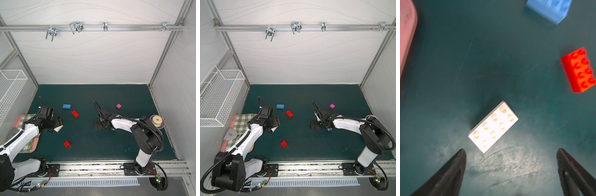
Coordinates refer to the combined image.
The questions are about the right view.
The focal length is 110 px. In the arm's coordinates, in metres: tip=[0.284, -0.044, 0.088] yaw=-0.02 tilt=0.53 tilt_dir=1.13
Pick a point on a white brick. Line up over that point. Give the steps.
White brick: pixel (493, 126)
Spot straight below the gripper: (501, 135)
Offset right in the picture ≈ -0.011 m
Offset up in the picture ≈ 0.013 m
Picture right, in the arm's axes = (cos(yaw), sin(yaw)) = (cos(-0.02), sin(-0.02)) = (1.000, -0.020)
Picture up, in the arm's axes = (-sin(yaw), cos(yaw)) = (0.020, 1.000)
Move = offset right * picture right + offset up * picture up = -0.011 * (1.000, -0.020) + 0.013 * (0.020, 1.000) = (-0.011, 0.013) m
Goal = tip + move = (0.284, -0.044) + (-0.011, 0.013) = (0.273, -0.031) m
Distance to move = sqrt((-0.011)^2 + 0.013^2) = 0.017 m
Lined up before moving (within 0.02 m)? 0.017 < 0.02, so yes
